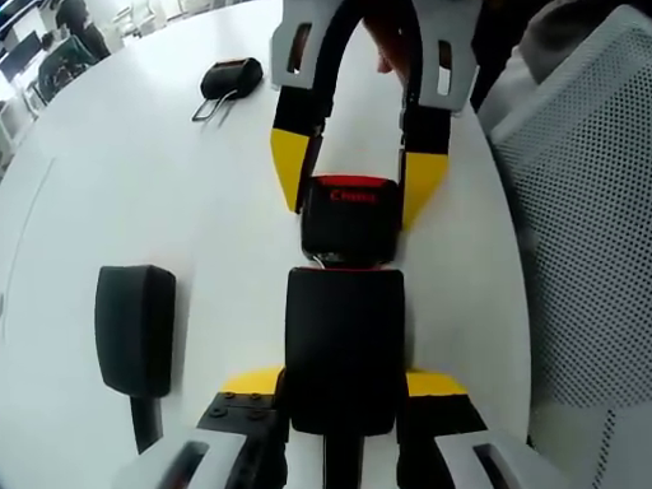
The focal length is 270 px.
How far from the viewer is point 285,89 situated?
115mm

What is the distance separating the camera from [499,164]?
0.590 ft

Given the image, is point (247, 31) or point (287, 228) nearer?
point (287, 228)

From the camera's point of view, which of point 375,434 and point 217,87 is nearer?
point 375,434

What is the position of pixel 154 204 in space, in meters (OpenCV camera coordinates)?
(-0.129, -0.029, 0.172)

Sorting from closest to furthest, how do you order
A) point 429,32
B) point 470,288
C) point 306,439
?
point 429,32, point 306,439, point 470,288

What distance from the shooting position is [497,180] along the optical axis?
0.537 feet

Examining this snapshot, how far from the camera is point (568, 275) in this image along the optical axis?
12.0 cm

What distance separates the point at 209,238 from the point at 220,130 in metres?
0.098

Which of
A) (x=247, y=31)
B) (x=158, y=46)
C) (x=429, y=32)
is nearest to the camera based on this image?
(x=429, y=32)

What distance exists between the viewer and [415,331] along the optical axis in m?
0.131

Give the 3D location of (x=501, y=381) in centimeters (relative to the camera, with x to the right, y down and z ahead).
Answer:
(9.8, 7.9, 11.5)

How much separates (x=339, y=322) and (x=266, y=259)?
0.218 feet

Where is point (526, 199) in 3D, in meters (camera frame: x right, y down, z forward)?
(0.146, -0.033, 0.156)

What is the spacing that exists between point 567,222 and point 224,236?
220 mm

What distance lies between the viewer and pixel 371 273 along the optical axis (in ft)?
0.349

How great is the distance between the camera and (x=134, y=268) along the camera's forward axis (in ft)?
0.401

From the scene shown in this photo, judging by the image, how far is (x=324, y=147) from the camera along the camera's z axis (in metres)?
0.180

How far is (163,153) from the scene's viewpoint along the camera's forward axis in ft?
0.631

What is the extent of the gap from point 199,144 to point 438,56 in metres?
0.183

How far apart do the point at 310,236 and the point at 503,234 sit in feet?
0.405

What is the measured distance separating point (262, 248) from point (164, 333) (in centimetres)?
7.7

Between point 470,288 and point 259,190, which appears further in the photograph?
point 259,190
